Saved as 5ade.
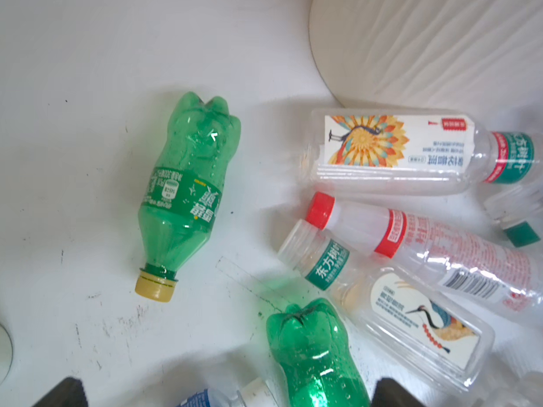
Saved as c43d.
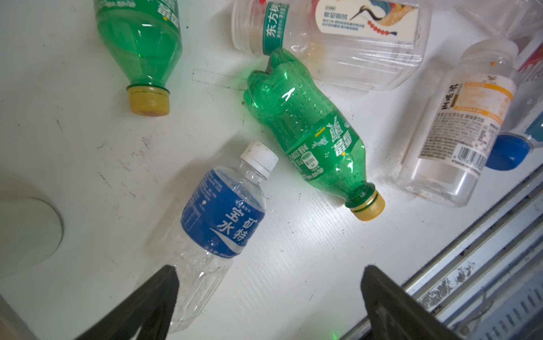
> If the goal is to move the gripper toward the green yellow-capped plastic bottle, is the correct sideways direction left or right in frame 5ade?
Left
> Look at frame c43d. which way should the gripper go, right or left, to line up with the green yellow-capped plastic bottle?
Left
